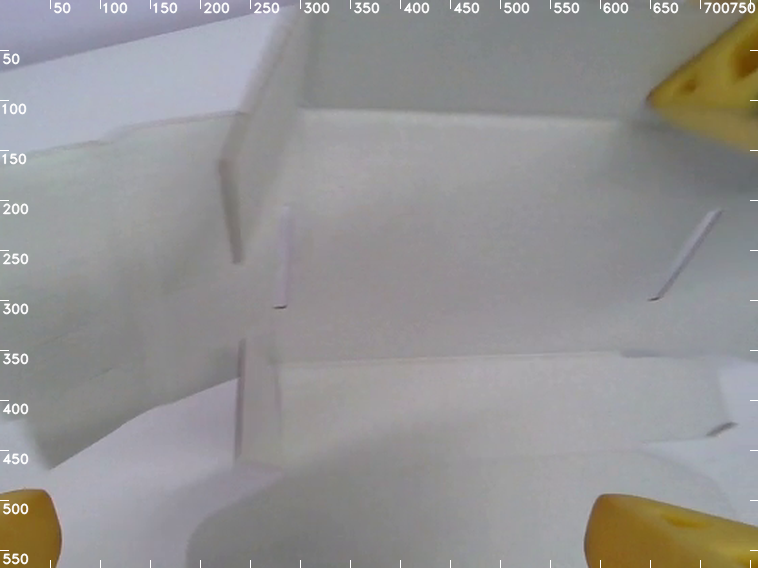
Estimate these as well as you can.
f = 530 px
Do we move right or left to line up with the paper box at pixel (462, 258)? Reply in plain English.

To center on the paper box at pixel (462, 258), the arm must translate right.

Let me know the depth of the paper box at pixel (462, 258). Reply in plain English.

The paper box at pixel (462, 258) sits 19.8 cm from the camera.

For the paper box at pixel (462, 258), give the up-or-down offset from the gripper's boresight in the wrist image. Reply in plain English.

The up/down offset of the paper box at pixel (462, 258) from the tool axis, in the gripper's frame, is 0.7 cm up.

